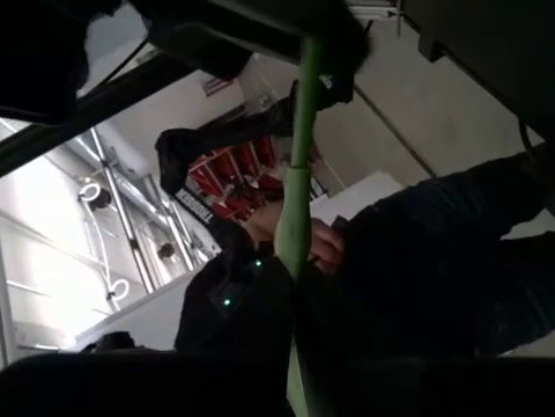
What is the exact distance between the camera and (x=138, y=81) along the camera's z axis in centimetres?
51.4

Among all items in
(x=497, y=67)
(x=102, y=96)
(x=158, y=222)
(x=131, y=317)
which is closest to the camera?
(x=497, y=67)

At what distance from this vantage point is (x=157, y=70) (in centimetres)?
51.5

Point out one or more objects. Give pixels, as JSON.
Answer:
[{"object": "green stem", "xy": [296, 392]}]

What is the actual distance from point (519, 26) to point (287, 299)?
0.412m

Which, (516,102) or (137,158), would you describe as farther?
(137,158)

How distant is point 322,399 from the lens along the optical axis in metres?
0.072

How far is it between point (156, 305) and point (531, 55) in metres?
3.043

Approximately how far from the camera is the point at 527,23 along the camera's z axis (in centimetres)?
35.7

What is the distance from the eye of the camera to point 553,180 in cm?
39.4

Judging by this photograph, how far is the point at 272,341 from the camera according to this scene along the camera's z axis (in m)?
0.061

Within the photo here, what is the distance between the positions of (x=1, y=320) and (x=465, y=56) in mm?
3007

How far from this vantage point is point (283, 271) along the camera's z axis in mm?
94

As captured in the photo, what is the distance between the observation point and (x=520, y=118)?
42.4 cm

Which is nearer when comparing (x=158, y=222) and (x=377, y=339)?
(x=377, y=339)

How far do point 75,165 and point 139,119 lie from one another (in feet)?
3.228

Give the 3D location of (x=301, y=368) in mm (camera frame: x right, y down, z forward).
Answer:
(5, 37, 87)

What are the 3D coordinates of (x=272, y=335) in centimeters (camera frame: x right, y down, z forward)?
(-0.1, 2.1, 6.3)
